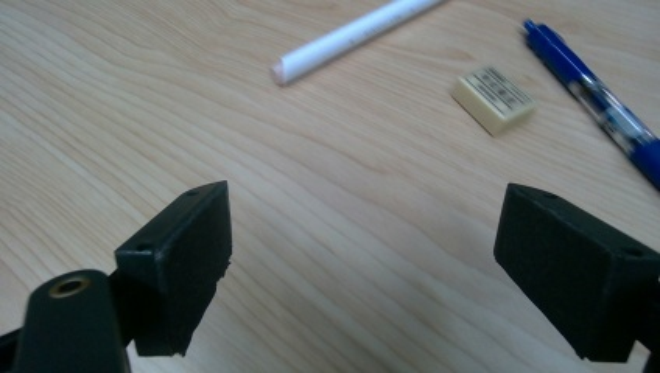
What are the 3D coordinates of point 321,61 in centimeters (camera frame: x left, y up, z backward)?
(0.4, 6.7, -18.1)

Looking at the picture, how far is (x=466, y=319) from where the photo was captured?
0.383 feet

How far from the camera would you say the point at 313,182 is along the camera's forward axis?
147 millimetres

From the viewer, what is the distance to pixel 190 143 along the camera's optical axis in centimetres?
15.9

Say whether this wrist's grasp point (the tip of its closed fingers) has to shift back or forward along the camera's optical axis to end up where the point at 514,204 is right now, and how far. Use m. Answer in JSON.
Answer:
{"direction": "back", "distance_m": 0.024}

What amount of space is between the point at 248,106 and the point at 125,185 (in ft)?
0.221

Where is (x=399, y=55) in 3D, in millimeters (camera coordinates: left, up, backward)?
(-39, 74, -191)

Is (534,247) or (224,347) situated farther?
(224,347)

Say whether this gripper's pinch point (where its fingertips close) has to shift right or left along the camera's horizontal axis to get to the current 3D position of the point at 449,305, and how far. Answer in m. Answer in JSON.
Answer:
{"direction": "right", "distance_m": 0.033}

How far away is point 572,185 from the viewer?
5.66 inches

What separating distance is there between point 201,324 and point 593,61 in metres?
0.234

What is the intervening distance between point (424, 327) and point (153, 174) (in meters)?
0.128

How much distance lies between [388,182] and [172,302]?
0.101 metres

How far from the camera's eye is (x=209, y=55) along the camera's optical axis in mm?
194

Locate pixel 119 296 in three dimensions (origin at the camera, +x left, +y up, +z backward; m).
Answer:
(0.040, -0.021, -0.063)

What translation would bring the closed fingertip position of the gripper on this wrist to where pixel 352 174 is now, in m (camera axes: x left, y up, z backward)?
(-0.001, 0.011, -0.036)

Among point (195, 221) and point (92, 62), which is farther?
point (92, 62)

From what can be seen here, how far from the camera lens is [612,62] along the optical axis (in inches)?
7.26

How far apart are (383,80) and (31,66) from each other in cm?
20.0

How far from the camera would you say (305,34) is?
202mm

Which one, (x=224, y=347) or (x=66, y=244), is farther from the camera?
(x=66, y=244)

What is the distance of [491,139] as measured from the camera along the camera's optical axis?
0.158m

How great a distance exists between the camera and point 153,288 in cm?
6.3

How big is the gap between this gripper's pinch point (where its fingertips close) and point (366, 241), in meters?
0.026

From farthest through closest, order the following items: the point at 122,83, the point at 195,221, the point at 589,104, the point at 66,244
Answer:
the point at 122,83 > the point at 589,104 > the point at 66,244 > the point at 195,221

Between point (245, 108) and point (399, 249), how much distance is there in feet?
0.338

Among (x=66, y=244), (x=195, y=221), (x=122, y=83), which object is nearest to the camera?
(x=195, y=221)
